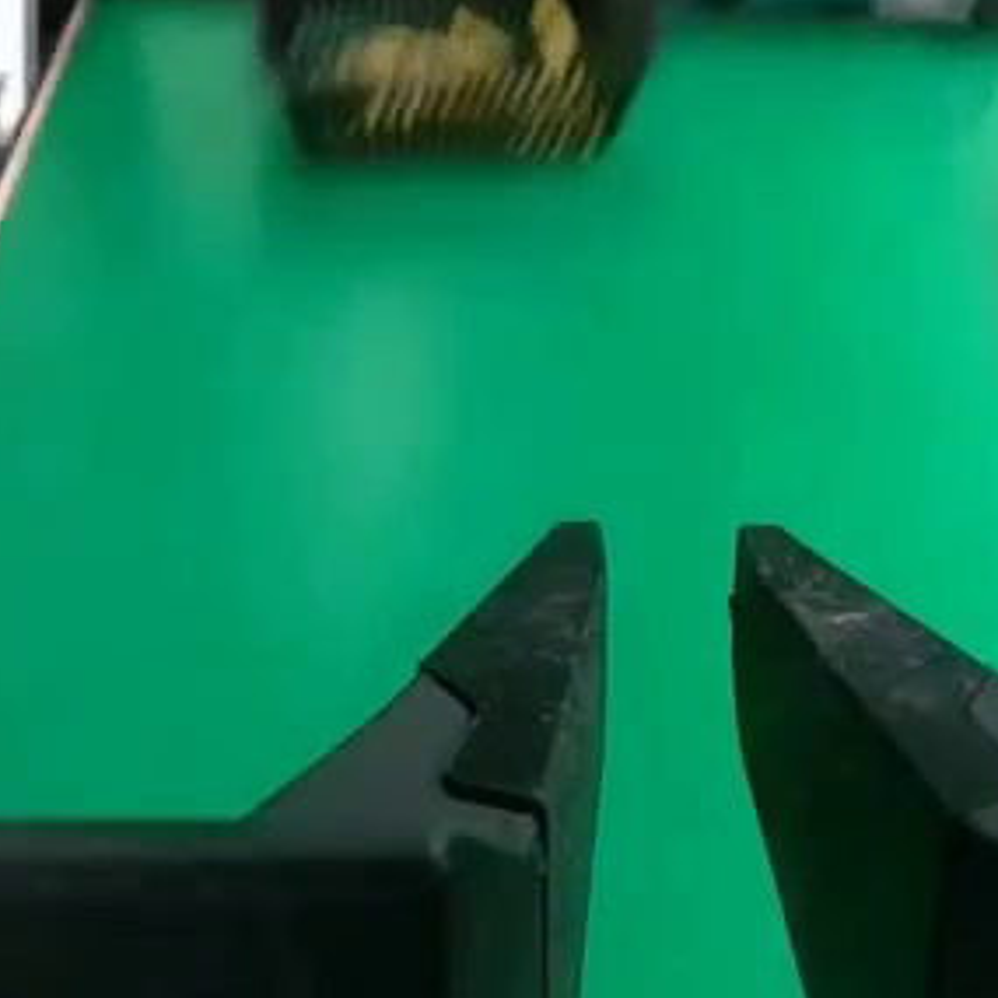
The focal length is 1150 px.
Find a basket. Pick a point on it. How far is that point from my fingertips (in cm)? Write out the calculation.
Where the fingertips would meet: at (687, 591), depth ≈ 10.9 cm
Basket: at (460, 36), depth ≈ 51.2 cm
Forward = object depth − fingertip depth = 51.2 − 10.9 = 40.3 cm
Right of the fingertips ≈ -6.2 cm
Down from the fingertips ≈ -18.0 cm
Distance = √(forward² + right² + down²) = √(40.3² + (-6.2)² + (-18.0)²) = 44.6 cm
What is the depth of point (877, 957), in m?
0.074
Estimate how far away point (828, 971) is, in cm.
8.3
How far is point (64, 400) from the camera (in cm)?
36.4
